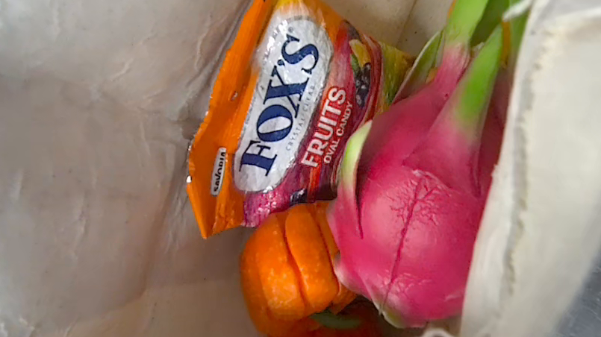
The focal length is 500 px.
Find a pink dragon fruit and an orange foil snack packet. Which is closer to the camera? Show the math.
Pink dragon fruit: pixel (417, 164), depth ≈ 20.2 cm
Orange foil snack packet: pixel (307, 77), depth ≈ 24.5 cm
Depths: 20.2 < 24.5
Answer: pink dragon fruit
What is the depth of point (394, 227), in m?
0.207
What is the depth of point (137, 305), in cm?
25.7
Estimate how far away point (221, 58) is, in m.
0.237
